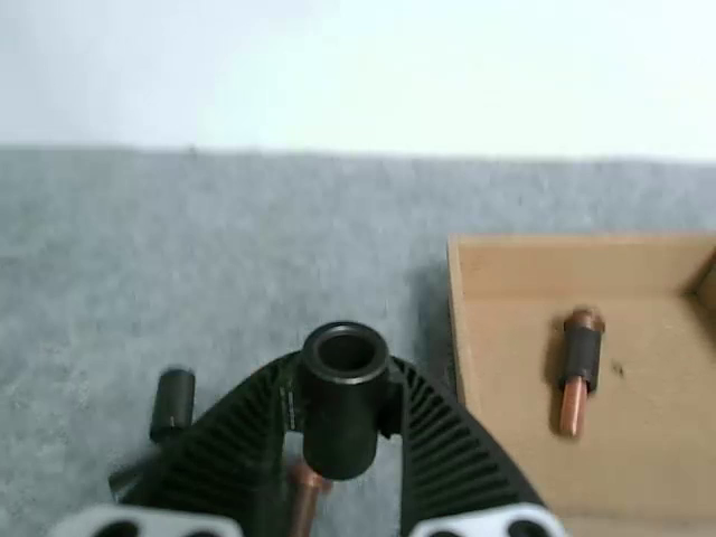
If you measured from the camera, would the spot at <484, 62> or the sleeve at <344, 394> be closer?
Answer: the sleeve at <344, 394>
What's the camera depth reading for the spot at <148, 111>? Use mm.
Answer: 467 millimeters
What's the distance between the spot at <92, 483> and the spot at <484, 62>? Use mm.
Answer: 377 millimeters
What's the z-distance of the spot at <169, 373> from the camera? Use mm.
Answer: 250 millimeters
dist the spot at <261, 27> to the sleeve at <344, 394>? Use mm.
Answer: 381 millimeters
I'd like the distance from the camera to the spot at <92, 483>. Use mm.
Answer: 221 millimeters
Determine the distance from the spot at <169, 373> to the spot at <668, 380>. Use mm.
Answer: 245 millimeters
